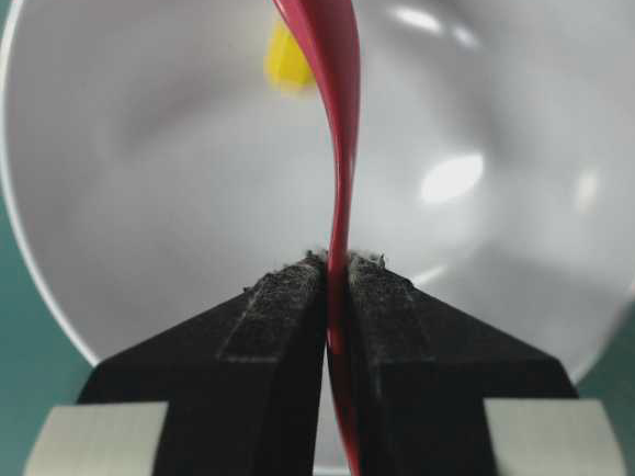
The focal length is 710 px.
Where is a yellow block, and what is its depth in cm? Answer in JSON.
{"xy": [288, 71], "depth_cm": 19.9}
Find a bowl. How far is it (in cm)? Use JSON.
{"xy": [167, 177], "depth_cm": 20.7}
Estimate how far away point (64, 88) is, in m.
0.18
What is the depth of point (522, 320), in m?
0.18
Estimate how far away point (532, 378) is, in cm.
8.3
